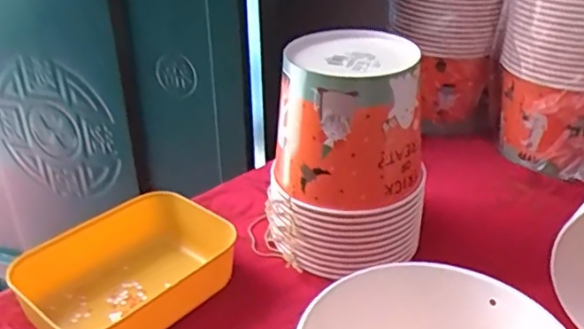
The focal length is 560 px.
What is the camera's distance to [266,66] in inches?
33.23

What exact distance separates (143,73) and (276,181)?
1.282 feet

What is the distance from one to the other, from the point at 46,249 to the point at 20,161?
0.597 metres

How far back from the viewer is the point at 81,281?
0.575 meters

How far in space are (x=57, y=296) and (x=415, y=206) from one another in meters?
0.376

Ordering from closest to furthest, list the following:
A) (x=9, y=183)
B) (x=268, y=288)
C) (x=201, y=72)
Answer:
(x=268, y=288), (x=201, y=72), (x=9, y=183)

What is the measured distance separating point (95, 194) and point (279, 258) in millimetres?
523

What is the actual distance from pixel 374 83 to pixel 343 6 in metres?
0.616

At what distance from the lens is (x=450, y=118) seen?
860mm

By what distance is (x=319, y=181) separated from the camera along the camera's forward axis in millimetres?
536

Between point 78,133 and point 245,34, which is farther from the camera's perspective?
point 78,133

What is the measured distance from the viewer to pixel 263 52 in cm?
82.3

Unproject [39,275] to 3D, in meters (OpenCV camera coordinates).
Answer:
(-0.247, 0.108, 0.543)

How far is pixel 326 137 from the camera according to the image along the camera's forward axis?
20.28 inches

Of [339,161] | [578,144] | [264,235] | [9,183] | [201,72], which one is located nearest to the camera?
[339,161]

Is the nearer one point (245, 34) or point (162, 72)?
point (245, 34)

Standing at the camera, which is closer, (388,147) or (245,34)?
(388,147)

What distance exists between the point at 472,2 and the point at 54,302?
63.7 centimetres

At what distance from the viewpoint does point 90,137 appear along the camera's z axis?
3.203ft

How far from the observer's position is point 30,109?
1000mm

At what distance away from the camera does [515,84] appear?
730 millimetres

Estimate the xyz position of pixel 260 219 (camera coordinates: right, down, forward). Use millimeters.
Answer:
(-38, 67, 683)

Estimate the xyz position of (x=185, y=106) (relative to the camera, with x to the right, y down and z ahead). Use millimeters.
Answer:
(-170, -91, 887)
